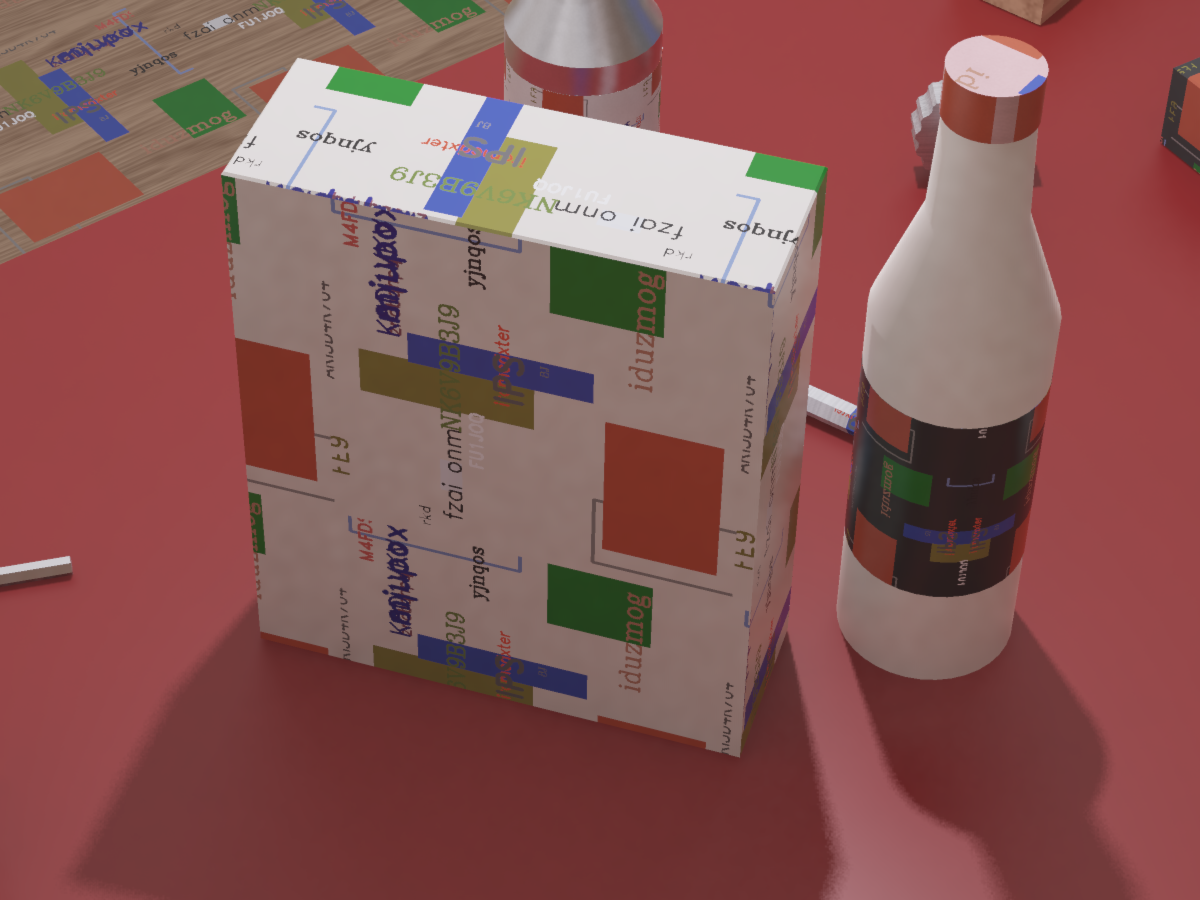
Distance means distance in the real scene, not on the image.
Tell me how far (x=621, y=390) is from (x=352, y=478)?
10.8 cm

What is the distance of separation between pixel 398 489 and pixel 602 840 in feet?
0.423

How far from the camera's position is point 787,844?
0.971 meters

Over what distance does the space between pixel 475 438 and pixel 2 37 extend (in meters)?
1.592

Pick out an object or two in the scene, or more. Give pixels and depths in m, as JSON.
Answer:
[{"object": "box", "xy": [523, 397], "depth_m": 0.917}]

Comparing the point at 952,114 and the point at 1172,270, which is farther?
the point at 1172,270

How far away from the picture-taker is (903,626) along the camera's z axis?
1.009 m

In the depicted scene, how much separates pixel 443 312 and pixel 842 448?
24.5 cm

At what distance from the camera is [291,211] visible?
89.5cm

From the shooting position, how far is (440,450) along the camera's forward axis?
3.094 ft

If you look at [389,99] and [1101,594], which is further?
[1101,594]

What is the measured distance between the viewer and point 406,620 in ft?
3.285

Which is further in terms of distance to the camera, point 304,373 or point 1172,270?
point 1172,270

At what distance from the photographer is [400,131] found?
90.9cm

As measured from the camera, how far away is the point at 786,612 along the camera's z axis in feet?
3.367

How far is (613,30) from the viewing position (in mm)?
1120

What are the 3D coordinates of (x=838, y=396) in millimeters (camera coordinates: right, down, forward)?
(88, -20, 1124)

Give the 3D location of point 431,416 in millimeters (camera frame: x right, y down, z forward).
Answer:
(-51, -10, 934)
